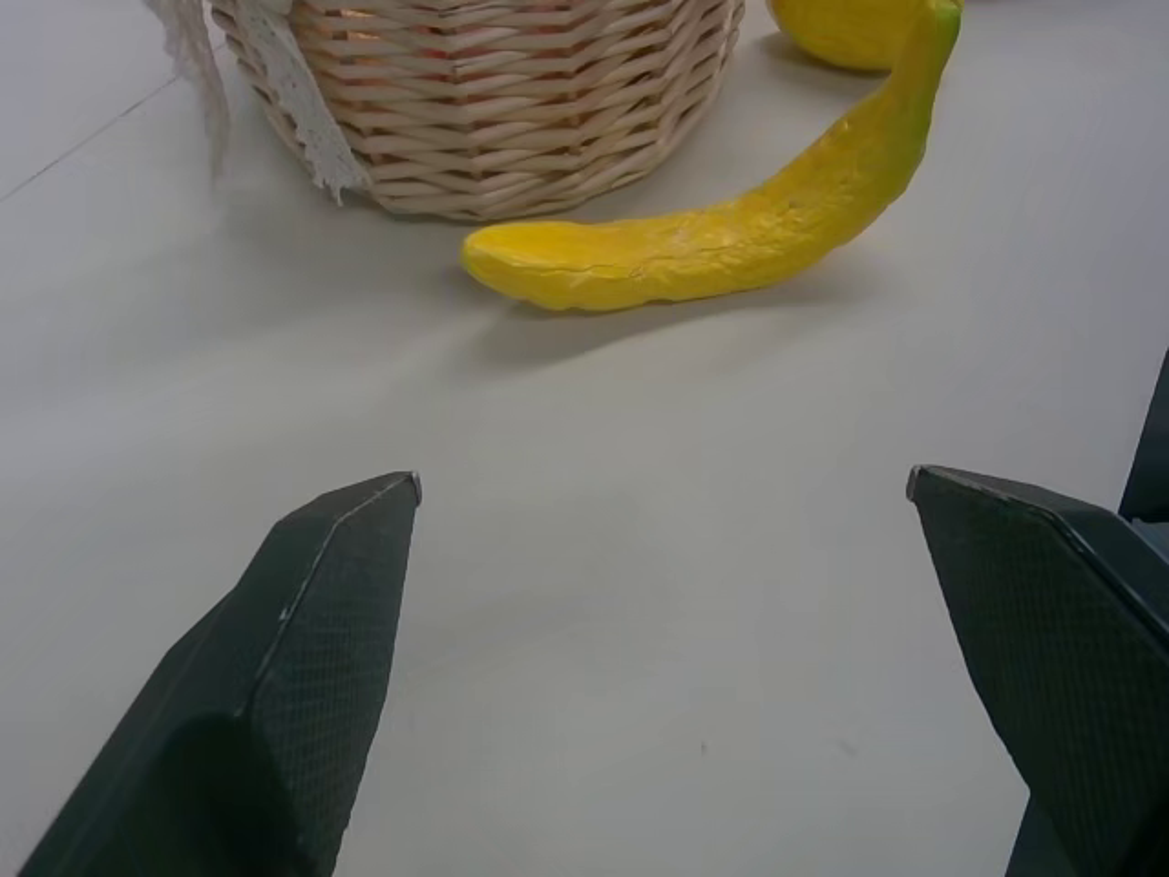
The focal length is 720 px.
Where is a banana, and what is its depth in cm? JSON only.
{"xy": [733, 229], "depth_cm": 22.9}
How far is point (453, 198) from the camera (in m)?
0.26
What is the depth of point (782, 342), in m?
0.23
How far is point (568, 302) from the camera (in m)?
0.22
